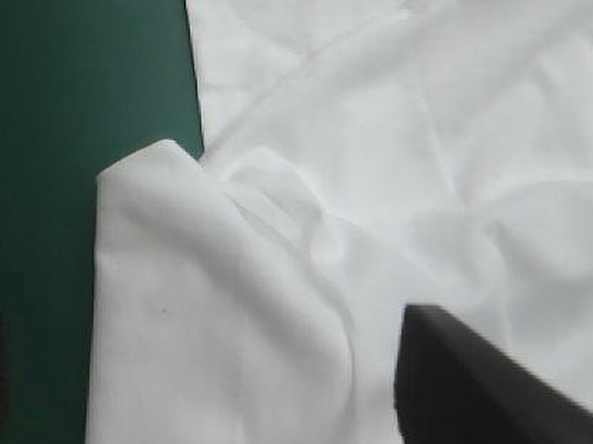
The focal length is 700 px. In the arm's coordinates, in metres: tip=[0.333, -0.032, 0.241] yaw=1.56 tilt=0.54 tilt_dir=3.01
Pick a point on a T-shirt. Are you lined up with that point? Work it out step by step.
T-shirt: pixel (220, 332)
Spot straight below the gripper: (174, 318)
Gap right in the image ≈ 0.019 m
Gap up in the image ≈ -0.006 m
Image right, in the arm's axes = (cos(yaw), sin(yaw)) = (cos(1.56), sin(1.56)) = (0.011, 1.000)
Image up, in the arm's axes = (-sin(yaw), cos(yaw)) = (-1.000, 0.011)
Move = gap right × image right + gap up × image up = 0.019 × (0.011, 1.000) + (-0.006) × (-1.000, 0.011) = (0.006, 0.019) m
Target = tip + move = (0.333, -0.032) + (0.006, 0.019) = (0.339, -0.013) m
Length of the move = √(0.006² + 0.019²) = 0.01992 m
Lined up (within 0.02 m)? 0.01992 < 0.02, so yes
